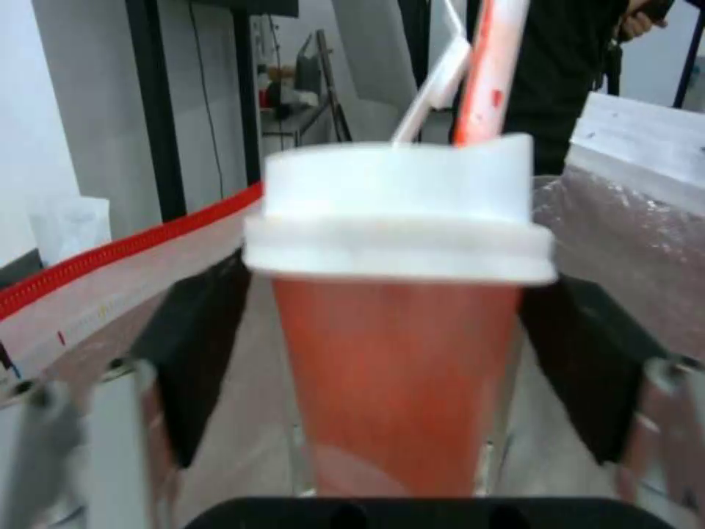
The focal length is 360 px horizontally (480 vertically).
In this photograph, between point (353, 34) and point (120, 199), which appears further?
point (353, 34)

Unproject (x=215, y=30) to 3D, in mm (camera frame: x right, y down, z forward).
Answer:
(-384, -483, 974)

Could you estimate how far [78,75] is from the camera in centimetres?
61.6

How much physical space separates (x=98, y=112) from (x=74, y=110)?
47 mm

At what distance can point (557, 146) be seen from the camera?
82.9 cm

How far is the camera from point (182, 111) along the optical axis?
877mm

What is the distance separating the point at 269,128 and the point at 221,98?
0.65 meters

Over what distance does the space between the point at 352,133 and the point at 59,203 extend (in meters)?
2.34

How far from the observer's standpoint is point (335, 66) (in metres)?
2.57

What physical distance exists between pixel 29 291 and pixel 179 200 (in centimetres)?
69.9

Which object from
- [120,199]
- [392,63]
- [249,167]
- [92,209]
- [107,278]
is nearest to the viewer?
[107,278]

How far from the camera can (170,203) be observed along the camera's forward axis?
767mm

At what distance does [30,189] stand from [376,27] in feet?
4.03

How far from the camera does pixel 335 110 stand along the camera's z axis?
247.5cm

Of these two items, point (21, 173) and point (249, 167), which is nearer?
point (21, 173)

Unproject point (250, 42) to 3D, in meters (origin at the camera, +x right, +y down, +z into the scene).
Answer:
(-0.337, -0.539, 1.146)

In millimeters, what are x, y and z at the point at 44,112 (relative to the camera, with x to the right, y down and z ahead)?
(-520, -190, 588)

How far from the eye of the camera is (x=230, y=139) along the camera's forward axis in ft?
3.64

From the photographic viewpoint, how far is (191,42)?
87.9 centimetres

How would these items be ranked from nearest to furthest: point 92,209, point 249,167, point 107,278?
point 107,278 → point 92,209 → point 249,167

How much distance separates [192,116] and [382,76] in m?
0.92

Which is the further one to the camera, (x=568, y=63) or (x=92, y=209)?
(x=568, y=63)

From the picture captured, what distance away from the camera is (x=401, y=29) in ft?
4.42
